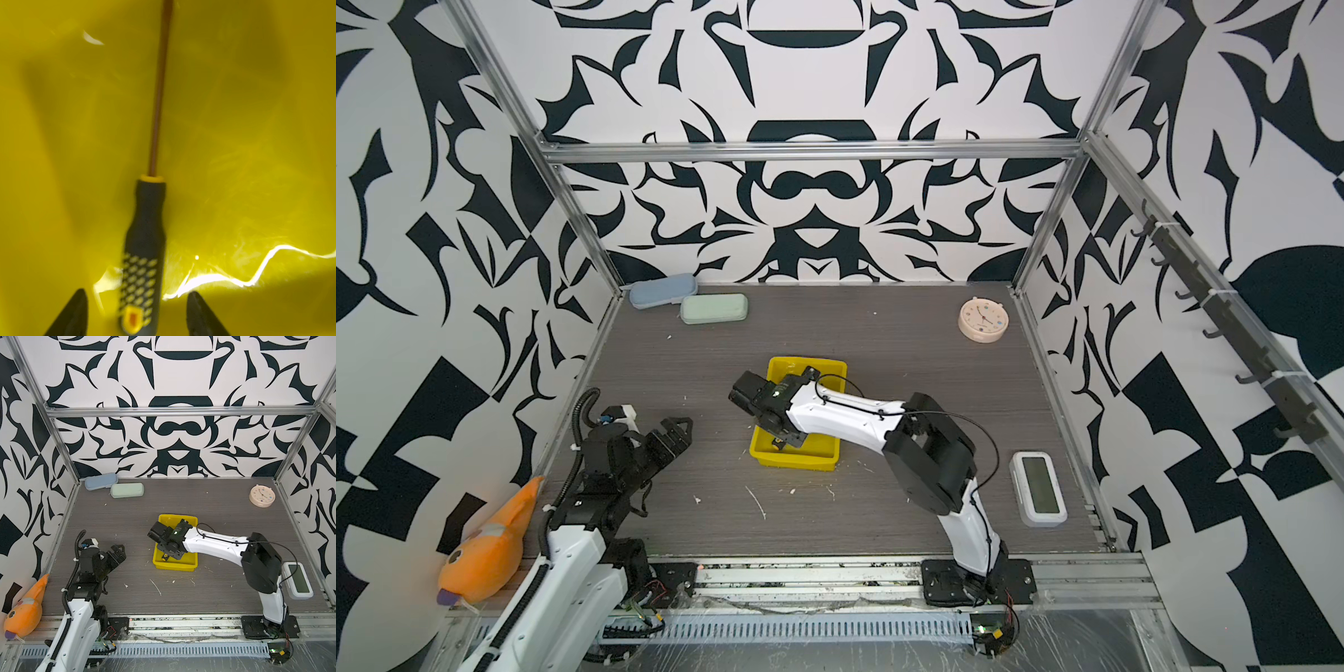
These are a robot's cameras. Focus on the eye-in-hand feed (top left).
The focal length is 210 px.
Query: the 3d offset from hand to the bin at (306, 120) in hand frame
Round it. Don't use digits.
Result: right: nine centimetres; up: six centimetres; forward: five centimetres
